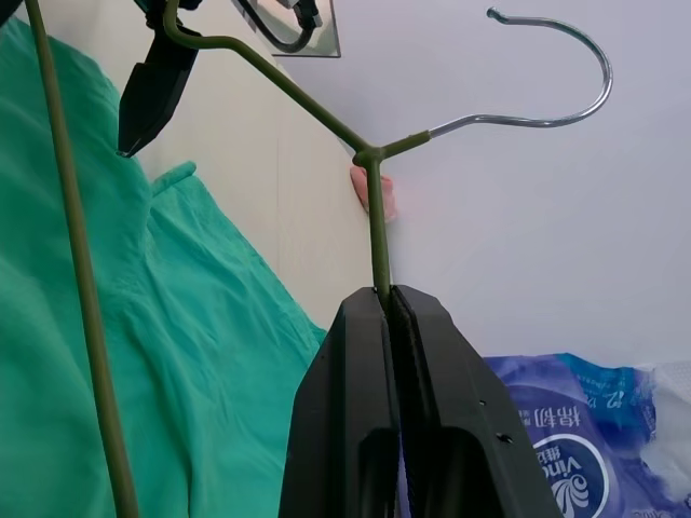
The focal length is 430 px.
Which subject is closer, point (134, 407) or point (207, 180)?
point (134, 407)

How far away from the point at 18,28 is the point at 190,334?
0.20m

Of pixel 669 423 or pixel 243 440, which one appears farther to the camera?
pixel 669 423

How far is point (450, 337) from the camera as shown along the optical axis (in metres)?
0.07

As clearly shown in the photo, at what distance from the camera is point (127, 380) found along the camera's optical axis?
0.749 feet

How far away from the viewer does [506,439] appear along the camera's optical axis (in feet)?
0.20

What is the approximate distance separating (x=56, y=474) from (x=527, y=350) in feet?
2.11

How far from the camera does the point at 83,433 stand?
18.5 centimetres

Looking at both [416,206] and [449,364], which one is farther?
[416,206]

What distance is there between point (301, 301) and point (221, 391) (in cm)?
19.6

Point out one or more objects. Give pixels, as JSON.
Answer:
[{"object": "wire", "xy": [287, 86]}]

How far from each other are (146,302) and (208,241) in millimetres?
102

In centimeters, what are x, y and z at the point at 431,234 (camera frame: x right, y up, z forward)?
(17.4, 4.9, 83.0)

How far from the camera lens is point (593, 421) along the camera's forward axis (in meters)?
0.53

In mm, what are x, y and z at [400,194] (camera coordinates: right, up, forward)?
(123, 138, 904)

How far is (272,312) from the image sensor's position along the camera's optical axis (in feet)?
1.30

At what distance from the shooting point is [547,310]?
680 millimetres

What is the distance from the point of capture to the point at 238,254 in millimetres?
383
